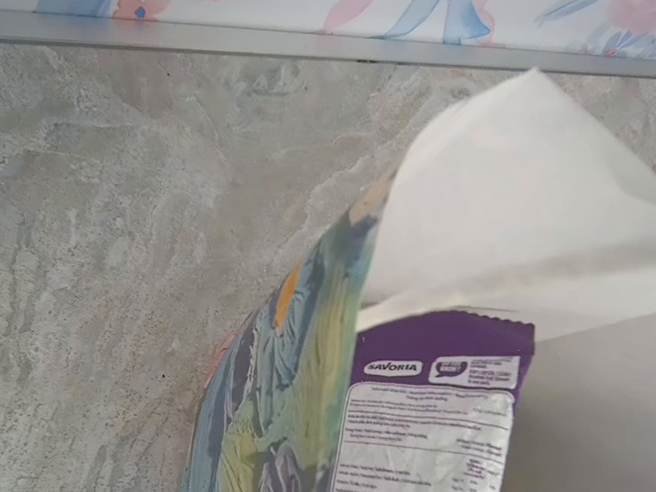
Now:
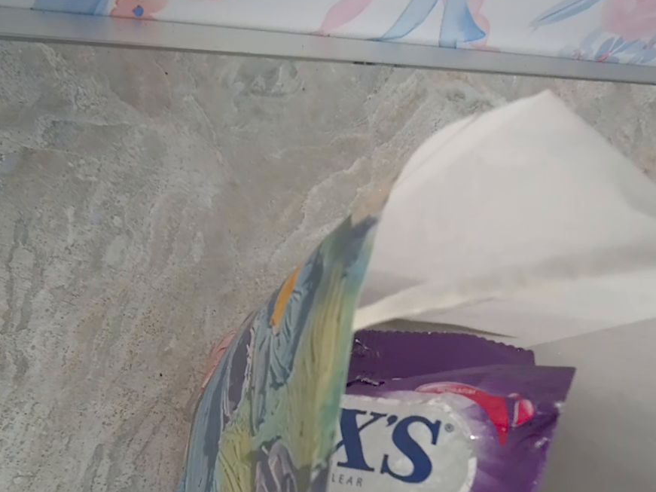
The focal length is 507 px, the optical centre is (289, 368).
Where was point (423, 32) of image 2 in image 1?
[427, 29]
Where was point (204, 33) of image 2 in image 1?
[206, 33]
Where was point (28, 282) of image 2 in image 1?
[31, 284]
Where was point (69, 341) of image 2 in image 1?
[72, 343]
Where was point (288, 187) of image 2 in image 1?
[290, 187]
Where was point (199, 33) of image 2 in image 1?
[201, 34]
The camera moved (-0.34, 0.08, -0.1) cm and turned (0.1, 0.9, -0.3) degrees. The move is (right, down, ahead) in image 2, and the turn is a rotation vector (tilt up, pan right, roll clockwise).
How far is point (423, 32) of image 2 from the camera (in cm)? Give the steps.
Match in image 1: (427, 29)
Lens distortion: small, but non-square pixels can throw off triangulation
Depth by eye ~ 49.4 cm
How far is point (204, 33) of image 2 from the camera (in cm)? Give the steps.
Match in image 1: (206, 33)
Lens distortion: small, but non-square pixels can throw off triangulation
Depth by eye ~ 40.2 cm
